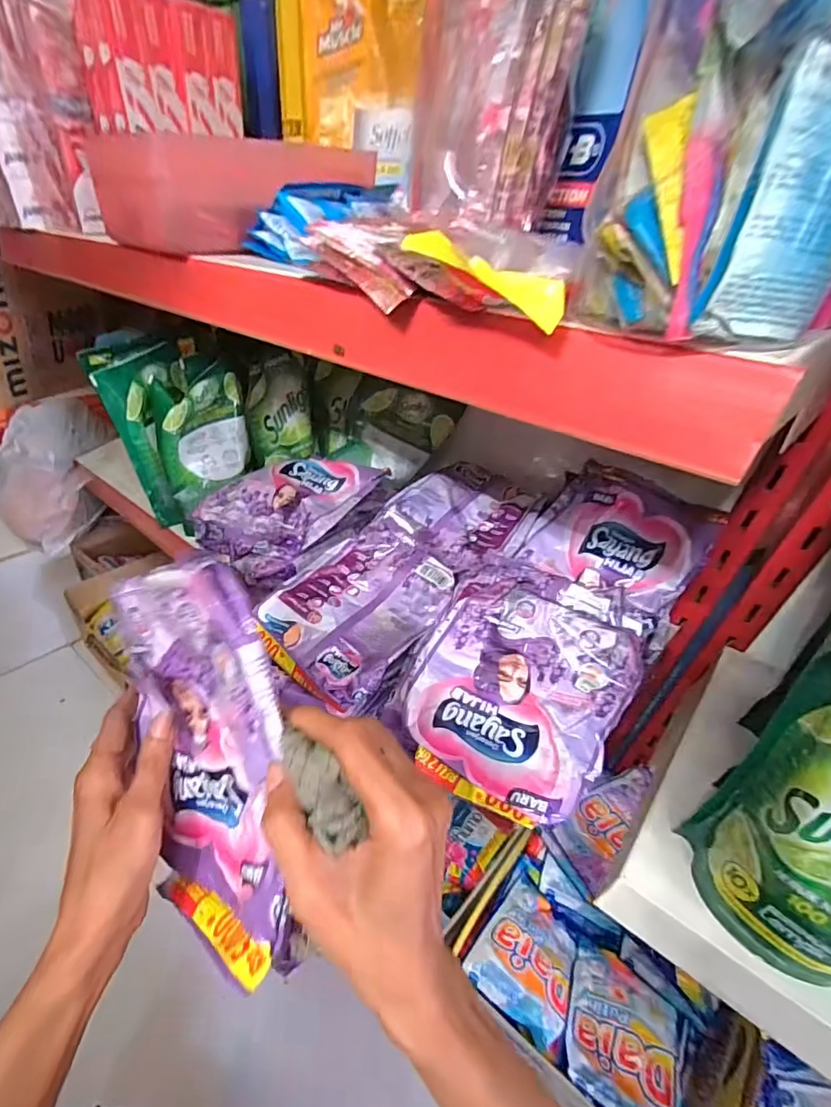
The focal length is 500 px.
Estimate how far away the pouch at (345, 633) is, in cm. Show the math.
Edges: (413, 542), (301, 691)
Actual size ≈ 17.2 cm
Size in the image = √((413 - 301)² + (691 - 542)²) = 186 px
Distance = focal length × actual size / size in the image = 500 × 17.2 / 186 = 46.2 cm
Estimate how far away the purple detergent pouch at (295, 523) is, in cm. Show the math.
Edges: (361, 467), (245, 582)
Actual size ≈ 18.3 cm
Size in the image = √((361 - 245)² + (582 - 467)²) = 163 px
Distance = focal length × actual size / size in the image = 500 × 18.3 / 163 = 56.1 cm
